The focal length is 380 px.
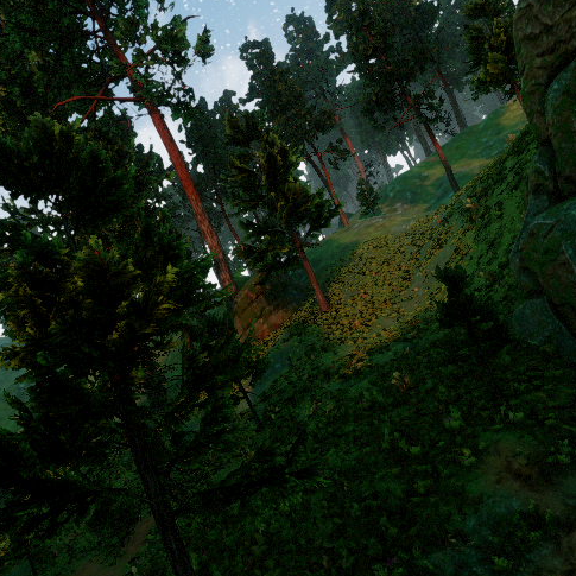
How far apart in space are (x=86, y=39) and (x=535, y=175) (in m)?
47.0

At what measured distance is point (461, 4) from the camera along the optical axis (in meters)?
80.3

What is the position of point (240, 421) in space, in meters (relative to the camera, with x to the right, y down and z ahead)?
(-2.91, 8.08, 22.42)

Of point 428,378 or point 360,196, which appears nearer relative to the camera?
point 428,378

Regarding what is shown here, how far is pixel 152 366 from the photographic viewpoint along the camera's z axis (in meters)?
6.79

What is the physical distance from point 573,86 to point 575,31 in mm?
1366

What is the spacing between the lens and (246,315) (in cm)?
3517

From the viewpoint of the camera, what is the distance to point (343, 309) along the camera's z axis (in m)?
26.9

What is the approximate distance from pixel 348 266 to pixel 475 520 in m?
29.5

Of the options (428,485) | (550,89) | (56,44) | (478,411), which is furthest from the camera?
(56,44)

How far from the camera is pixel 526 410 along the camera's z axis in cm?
923

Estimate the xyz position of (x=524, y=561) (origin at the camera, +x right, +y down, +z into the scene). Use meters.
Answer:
(4.05, 4.72, 6.62)

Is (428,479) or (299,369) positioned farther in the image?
(299,369)

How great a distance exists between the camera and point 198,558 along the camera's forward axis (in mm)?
10896

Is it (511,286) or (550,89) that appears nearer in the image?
(550,89)

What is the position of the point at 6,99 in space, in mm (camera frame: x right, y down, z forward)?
(-27998, -18691, 36738)

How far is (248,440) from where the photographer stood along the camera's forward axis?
17829 mm

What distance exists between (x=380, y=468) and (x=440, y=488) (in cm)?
160

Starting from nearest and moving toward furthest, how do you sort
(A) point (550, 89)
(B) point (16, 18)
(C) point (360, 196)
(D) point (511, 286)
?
(A) point (550, 89) < (D) point (511, 286) < (B) point (16, 18) < (C) point (360, 196)

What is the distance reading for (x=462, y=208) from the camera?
78.5ft

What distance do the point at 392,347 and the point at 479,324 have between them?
7.55 m

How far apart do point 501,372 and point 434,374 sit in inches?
77.4

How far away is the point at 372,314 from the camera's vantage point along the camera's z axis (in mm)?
24227
